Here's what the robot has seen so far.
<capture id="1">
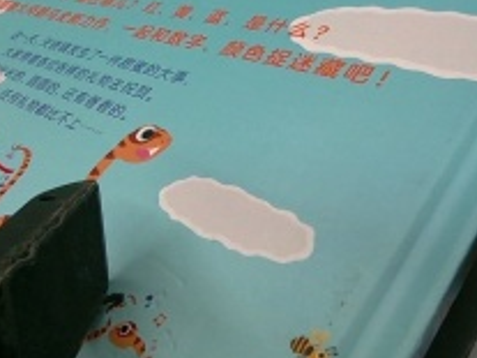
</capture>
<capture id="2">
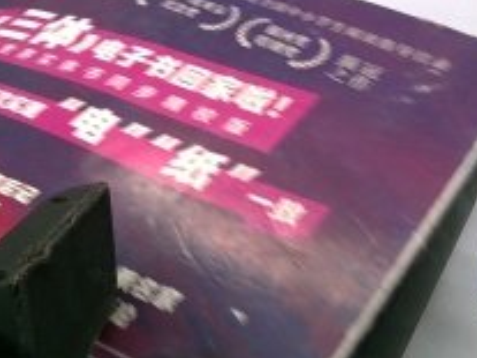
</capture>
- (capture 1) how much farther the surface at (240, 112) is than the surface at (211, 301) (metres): 0.045
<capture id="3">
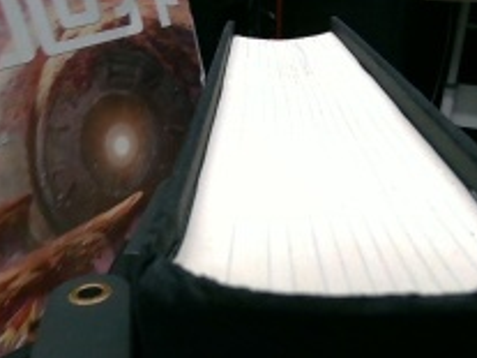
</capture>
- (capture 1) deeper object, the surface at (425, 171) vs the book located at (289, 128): book located at (289, 128)
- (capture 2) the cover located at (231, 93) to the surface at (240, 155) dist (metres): 0.027
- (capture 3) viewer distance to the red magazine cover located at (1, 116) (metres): 0.202
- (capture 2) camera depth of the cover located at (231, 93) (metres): 0.137
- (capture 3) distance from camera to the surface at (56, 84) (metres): 0.219
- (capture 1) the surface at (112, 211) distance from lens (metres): 0.123
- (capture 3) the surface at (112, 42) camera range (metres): 0.240
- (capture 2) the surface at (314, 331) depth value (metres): 0.086
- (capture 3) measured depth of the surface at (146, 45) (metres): 0.255
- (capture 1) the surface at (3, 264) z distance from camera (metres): 0.069
